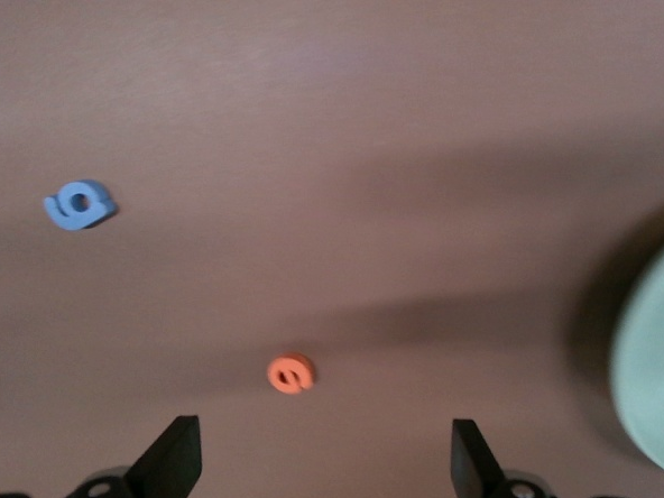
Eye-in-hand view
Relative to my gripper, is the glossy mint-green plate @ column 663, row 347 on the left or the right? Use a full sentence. Horizontally, the glossy mint-green plate is offset from the gripper to the right.
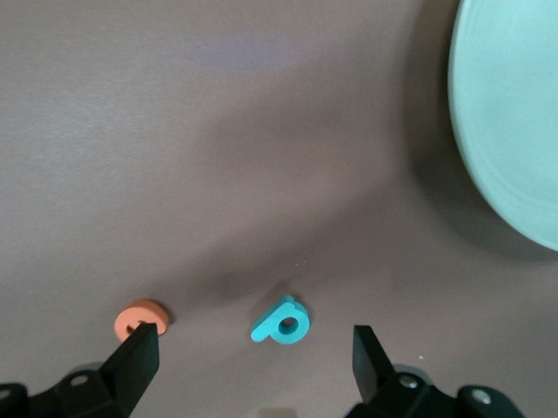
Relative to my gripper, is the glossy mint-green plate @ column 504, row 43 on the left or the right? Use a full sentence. Horizontally, the glossy mint-green plate is offset from the gripper to the right.
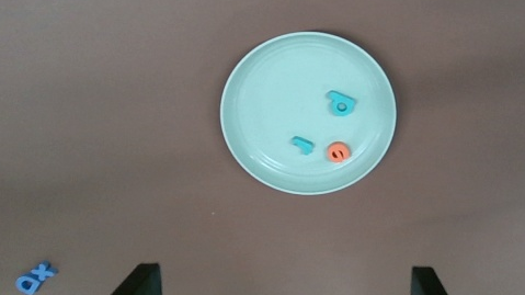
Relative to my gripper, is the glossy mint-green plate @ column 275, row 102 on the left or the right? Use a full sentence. Horizontally, the glossy mint-green plate is offset from the gripper to the left.
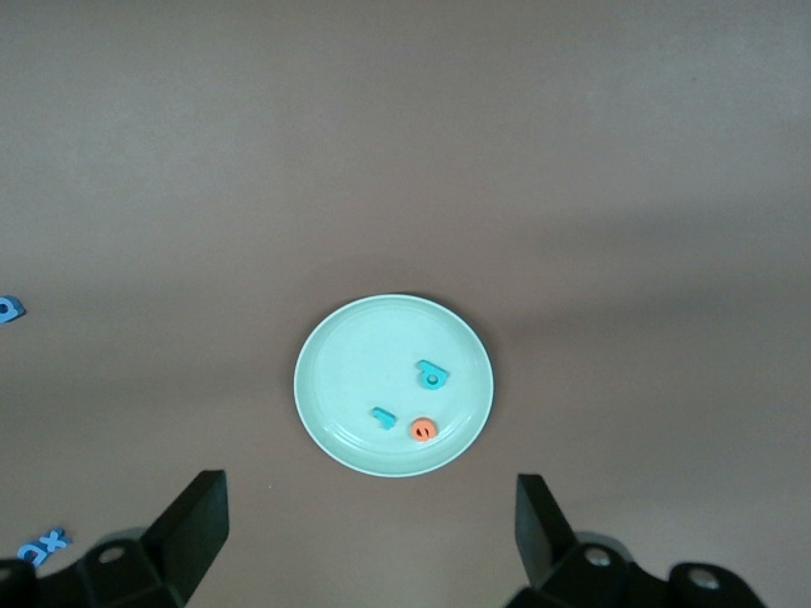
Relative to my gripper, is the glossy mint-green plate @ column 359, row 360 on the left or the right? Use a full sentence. Horizontally, the glossy mint-green plate is offset from the gripper to the left.
